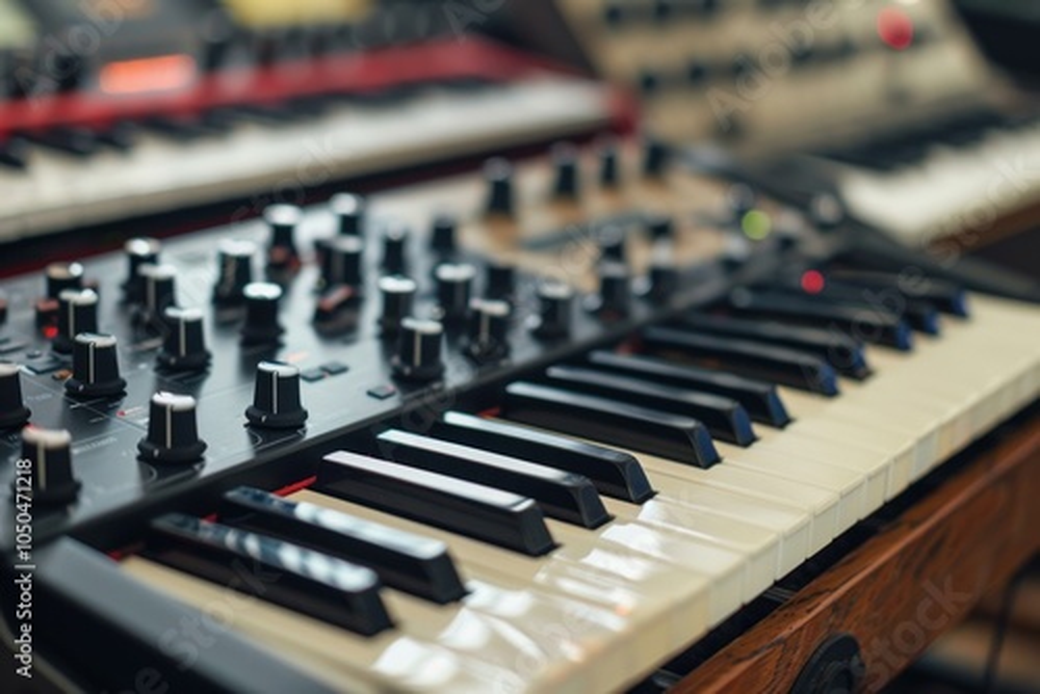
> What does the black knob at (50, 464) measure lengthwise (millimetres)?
22
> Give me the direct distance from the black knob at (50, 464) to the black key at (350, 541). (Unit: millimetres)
85
